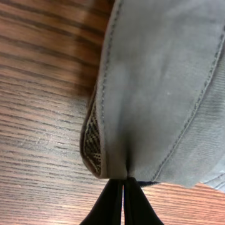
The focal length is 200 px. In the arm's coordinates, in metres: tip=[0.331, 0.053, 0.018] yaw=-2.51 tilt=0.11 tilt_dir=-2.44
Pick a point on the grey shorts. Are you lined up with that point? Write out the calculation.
Grey shorts: at (186, 93)
Going straight down, the gripper lands at: (119, 163)
Error right in the image ≈ 0.037 m
Error up in the image ≈ 0.034 m
Image right, in the arm's axes = (cos(yaw), sin(yaw)) = (cos(-2.51), sin(-2.51)) = (-0.807, -0.590)
Image up, in the arm's axes = (-sin(yaw), cos(yaw)) = (0.590, -0.807)
Move = error right × image right + error up × image up = 0.037 × (-0.807, -0.590) + 0.034 × (0.590, -0.807) = (-0.010, -0.049) m
Goal = tip + move = (0.331, 0.053) + (-0.010, -0.049) = (0.321, 0.004) m
Distance to move = √((-0.010)² + (-0.049)²) = 0.050 m
Lined up (within 0.02 m)? 0.050 ≥ 0.02, so no
